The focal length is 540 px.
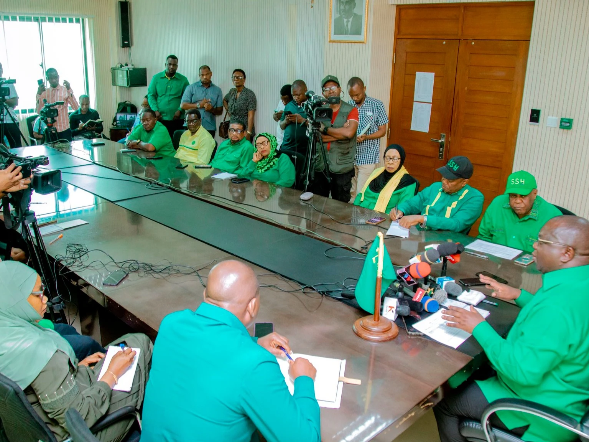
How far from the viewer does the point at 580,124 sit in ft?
13.5

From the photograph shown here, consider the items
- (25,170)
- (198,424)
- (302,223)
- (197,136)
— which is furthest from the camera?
(197,136)

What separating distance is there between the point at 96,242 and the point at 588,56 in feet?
11.9

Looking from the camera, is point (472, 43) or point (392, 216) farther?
point (472, 43)

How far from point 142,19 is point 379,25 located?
4.75m

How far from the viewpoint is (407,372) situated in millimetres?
1857

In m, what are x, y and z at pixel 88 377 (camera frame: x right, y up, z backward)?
(-0.73, -0.56, -1.88)

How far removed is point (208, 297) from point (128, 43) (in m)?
8.06

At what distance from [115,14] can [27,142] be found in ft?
8.78

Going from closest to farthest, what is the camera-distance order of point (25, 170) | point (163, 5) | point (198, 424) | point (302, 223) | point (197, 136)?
point (198, 424)
point (25, 170)
point (302, 223)
point (197, 136)
point (163, 5)

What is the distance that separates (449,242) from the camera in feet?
8.60

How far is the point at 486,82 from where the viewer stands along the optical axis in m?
4.63

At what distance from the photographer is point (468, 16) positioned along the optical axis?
462 cm

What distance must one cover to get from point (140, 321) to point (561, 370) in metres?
1.56

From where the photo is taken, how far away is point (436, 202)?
344cm

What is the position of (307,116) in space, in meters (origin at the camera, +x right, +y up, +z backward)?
(0.10, 0.84, -4.31)

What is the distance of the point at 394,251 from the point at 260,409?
5.41 feet

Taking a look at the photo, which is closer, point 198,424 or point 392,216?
point 198,424

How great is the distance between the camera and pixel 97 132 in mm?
7161

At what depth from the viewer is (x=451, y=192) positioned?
338 cm

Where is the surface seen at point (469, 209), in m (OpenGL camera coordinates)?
(1.06, 0.07, -3.31)

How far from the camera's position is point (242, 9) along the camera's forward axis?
6.73 meters

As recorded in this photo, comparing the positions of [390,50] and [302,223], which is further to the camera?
[390,50]
